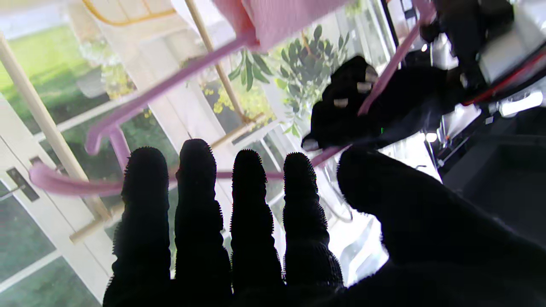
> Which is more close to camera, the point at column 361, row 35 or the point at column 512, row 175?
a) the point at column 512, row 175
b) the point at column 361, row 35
b
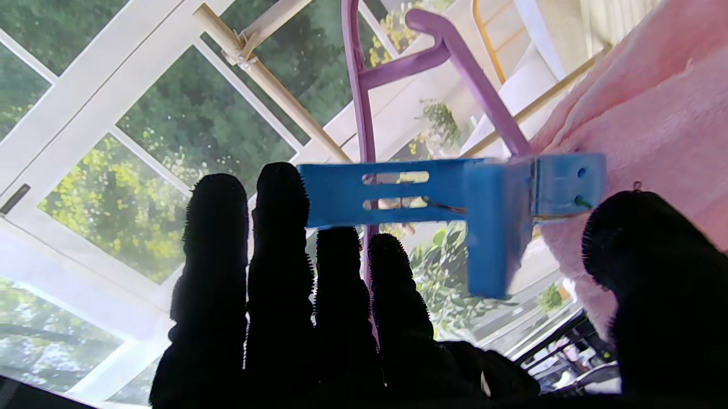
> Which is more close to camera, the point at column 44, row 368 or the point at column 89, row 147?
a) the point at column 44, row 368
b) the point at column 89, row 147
b
